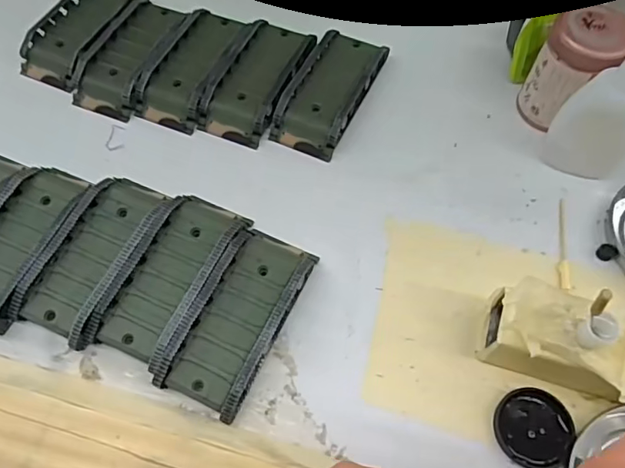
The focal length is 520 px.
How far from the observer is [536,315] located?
0.795ft

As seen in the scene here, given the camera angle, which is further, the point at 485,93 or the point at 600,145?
the point at 485,93

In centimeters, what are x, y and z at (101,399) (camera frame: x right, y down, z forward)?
(-10.4, 8.1, 25.5)

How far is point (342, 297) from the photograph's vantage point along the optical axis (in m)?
0.283

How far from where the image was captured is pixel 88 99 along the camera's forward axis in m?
0.343

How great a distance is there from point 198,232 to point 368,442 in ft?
0.463

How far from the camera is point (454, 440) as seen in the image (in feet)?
0.805

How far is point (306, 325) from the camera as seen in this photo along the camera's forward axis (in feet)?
0.902

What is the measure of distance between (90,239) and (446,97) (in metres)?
0.239

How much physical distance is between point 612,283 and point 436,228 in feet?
0.321

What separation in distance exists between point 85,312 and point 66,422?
5.3cm

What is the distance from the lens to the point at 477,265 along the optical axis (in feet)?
0.955

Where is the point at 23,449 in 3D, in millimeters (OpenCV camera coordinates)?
(-134, 100, 240)

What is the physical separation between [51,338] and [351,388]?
0.159 meters

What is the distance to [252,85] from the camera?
33.7 cm

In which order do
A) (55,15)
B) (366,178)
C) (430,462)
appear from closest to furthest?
(430,462) → (366,178) → (55,15)

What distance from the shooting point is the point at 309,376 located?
0.861ft

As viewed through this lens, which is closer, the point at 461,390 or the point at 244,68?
the point at 461,390

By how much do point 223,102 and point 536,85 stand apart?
7.66 inches

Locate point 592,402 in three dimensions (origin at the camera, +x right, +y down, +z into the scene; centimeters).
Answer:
(13.7, 8.3, 25.4)

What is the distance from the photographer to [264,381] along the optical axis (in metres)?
0.261

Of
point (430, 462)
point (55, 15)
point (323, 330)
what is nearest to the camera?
point (430, 462)

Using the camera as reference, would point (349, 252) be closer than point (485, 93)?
Yes
